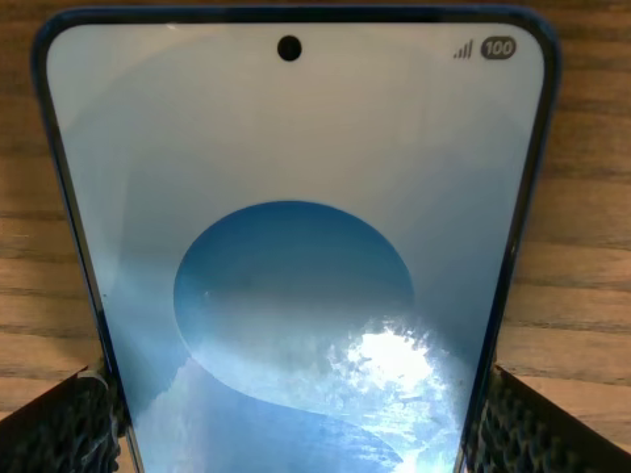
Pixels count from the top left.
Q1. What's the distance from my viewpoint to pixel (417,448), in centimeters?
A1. 9.7

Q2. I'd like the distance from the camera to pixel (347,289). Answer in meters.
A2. 0.079

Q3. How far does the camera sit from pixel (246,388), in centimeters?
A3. 8.9

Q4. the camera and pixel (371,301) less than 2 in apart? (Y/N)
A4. N

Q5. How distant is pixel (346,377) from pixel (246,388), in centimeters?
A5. 2.1

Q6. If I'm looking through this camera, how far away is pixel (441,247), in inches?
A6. 3.0

